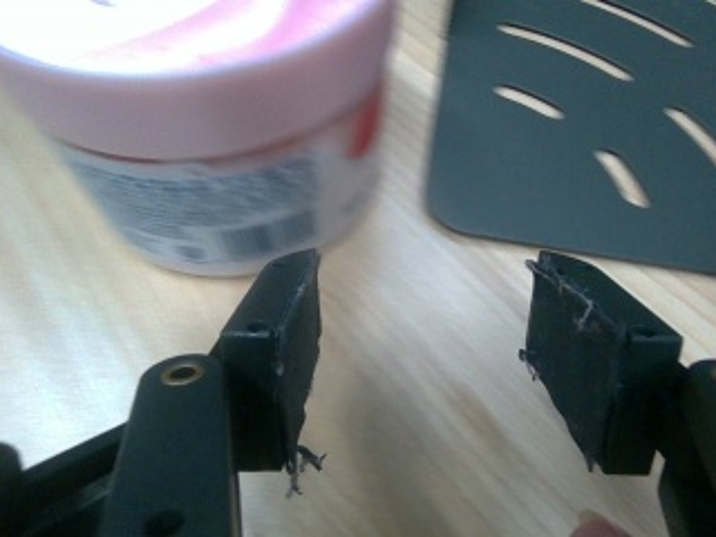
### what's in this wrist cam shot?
An open black gripper over a light wood-grain surface, with a pink-lidded tub at the upper left and a dark slotted flat piece at the upper right.

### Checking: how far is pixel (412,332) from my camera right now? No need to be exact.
5 in.

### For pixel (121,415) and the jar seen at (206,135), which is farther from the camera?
Pixel (121,415).

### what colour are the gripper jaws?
The gripper jaws are black.

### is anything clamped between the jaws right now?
No, the gap between the jaws is empty.

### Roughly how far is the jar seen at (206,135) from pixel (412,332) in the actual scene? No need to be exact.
3 in.

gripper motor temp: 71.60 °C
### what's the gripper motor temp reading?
71.60 °C

